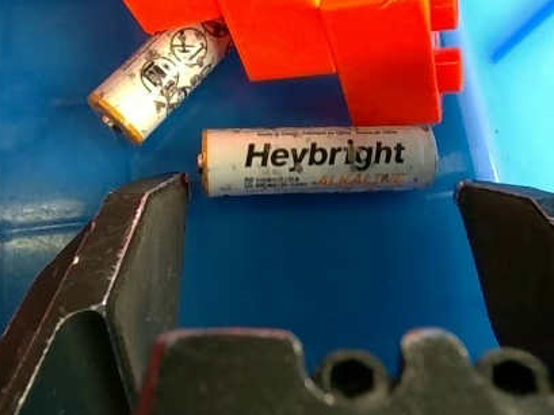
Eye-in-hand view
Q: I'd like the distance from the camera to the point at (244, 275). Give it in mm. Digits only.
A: 114
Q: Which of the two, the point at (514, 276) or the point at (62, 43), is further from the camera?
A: point at (62, 43)
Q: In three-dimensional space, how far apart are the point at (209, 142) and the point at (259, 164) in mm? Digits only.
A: 11
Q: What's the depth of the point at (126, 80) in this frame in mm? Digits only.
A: 105
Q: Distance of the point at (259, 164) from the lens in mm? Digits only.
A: 109
